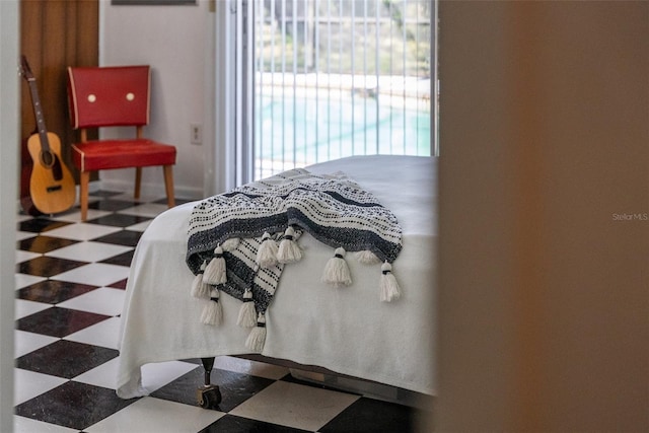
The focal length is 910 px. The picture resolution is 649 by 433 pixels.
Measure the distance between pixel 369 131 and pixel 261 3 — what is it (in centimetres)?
103

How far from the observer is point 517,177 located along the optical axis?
1.17 ft

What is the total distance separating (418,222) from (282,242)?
0.36 m

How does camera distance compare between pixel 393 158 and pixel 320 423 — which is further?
pixel 393 158

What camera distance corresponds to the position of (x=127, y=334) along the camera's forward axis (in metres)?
2.43

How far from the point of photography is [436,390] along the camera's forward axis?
382 millimetres

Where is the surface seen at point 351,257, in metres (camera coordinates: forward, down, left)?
(2.21, 0.10, -0.07)

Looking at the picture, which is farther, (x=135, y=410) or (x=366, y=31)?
(x=366, y=31)

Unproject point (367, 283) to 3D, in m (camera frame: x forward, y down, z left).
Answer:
(2.20, 0.16, -0.10)

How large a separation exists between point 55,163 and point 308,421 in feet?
10.7

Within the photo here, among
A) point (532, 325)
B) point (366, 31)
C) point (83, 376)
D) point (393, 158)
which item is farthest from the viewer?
point (366, 31)

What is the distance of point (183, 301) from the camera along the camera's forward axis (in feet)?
7.96

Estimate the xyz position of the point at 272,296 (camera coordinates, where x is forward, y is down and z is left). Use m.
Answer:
(2.29, 0.20, 0.13)

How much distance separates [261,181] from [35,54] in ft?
10.3

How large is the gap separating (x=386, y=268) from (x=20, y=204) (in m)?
3.73

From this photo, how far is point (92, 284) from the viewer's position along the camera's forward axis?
3801 mm

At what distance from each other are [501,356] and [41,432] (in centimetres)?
219

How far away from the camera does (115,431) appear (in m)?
2.37

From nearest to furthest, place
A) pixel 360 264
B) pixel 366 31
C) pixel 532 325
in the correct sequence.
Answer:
1. pixel 532 325
2. pixel 360 264
3. pixel 366 31

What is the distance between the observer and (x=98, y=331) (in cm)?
322

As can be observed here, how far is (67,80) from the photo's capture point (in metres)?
5.64

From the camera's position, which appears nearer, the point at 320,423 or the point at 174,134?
the point at 320,423

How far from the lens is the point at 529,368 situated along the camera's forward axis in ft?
1.20
